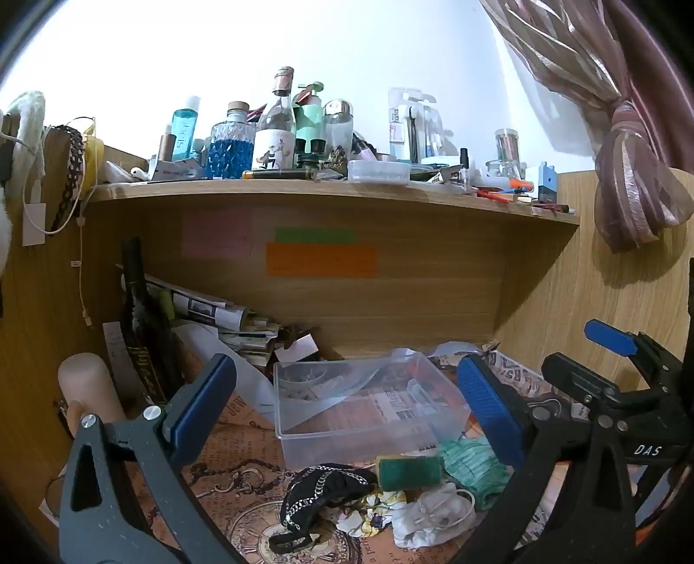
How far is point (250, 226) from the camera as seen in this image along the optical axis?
46.2 centimetres

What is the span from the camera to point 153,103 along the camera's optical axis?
1.248 ft

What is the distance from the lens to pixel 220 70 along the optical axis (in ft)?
1.30

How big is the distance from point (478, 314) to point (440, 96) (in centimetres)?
51.4

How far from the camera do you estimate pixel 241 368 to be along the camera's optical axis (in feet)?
1.22

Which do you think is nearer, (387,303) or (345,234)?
(345,234)

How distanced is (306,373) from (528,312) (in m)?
0.46

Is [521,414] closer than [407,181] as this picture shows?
Yes

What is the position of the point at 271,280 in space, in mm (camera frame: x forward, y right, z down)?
(490, -142, 2)

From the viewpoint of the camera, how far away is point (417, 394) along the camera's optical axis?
0.43 metres

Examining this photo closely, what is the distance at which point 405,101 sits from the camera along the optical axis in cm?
40.6

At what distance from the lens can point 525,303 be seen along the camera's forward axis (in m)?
0.47

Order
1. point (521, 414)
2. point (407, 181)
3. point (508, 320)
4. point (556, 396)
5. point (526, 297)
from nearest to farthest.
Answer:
point (521, 414) → point (407, 181) → point (556, 396) → point (526, 297) → point (508, 320)

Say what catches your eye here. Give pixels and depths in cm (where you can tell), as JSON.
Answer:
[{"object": "white cloth", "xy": [434, 516]}, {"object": "curtain", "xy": [625, 173]}, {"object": "black chain-trimmed cloth", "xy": [323, 490]}, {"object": "clear plastic box", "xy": [365, 404]}, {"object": "wooden shelf", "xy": [330, 191], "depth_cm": 26.4}, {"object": "green knit glove", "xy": [473, 471], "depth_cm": 21.1}]

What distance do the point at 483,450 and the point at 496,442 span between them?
0.775 ft

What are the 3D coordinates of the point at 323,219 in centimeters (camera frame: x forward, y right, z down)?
(48.0, -4.2, -11.0)

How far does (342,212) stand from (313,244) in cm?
7.8

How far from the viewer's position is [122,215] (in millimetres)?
322
